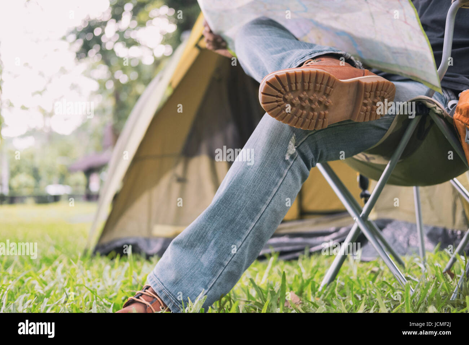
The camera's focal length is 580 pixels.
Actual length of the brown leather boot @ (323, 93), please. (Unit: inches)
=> Somewhere around 11.1 inches.
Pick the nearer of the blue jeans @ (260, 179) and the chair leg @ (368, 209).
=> The blue jeans is closest.
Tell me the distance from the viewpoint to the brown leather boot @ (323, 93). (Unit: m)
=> It's 1.192 meters away.
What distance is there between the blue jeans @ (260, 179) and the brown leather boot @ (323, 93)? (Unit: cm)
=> Estimated: 22.3 centimeters.
